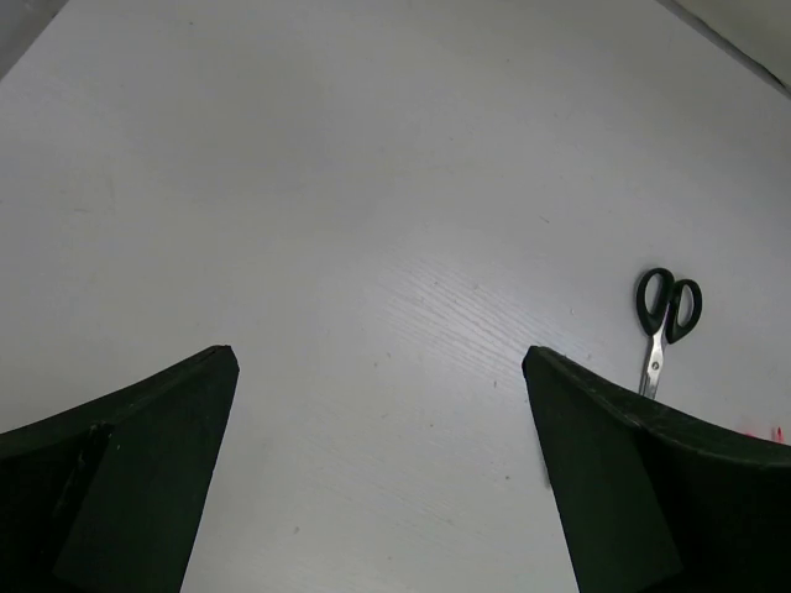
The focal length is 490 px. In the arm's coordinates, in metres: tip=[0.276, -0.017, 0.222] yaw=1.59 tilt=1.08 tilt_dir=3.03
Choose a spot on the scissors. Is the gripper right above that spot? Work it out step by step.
Scissors: at (660, 324)
Where the gripper would land: (321, 374)
Error right in the image ~ 0.293 m
Error up in the image ~ 0.042 m
Image right, in the arm's axes = (cos(yaw), sin(yaw)) = (cos(1.59), sin(1.59)) = (-0.019, 1.000)
Image up, in the arm's axes = (-sin(yaw), cos(yaw)) = (-1.000, -0.019)
Move = error right * image right + error up * image up = 0.293 * (-0.019, 1.000) + 0.042 * (-1.000, -0.019) = (-0.048, 0.292) m
New position = tip + move = (0.276, -0.017) + (-0.048, 0.292) = (0.228, 0.275) m
Length of the move = sqrt((-0.048)**2 + 0.292**2) = 0.296 m
Lined up (within 0.02 m)? 0.296 >= 0.02, so no
